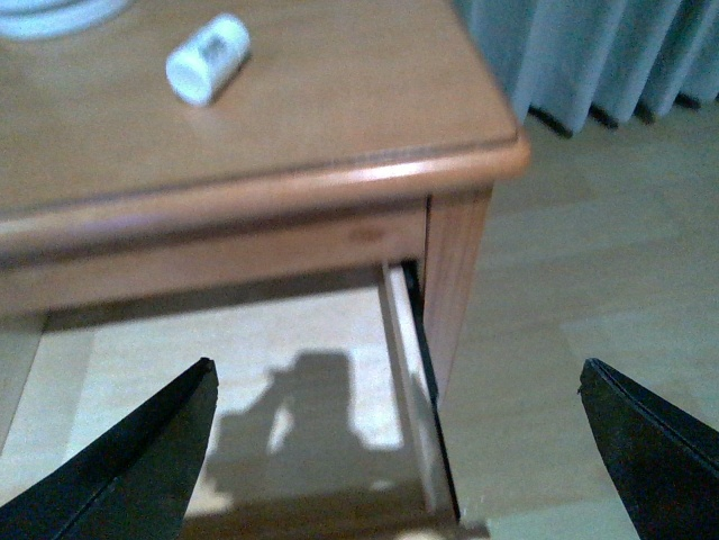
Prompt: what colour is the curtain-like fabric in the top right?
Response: it's a greyish blue.

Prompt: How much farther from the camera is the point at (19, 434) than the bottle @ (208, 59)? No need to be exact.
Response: about 11 cm

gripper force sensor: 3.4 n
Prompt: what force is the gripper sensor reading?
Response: 3.4 n

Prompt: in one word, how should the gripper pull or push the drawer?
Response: slowly

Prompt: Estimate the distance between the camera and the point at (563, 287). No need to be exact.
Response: about 77 cm

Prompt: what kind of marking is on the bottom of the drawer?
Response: a dark shadow

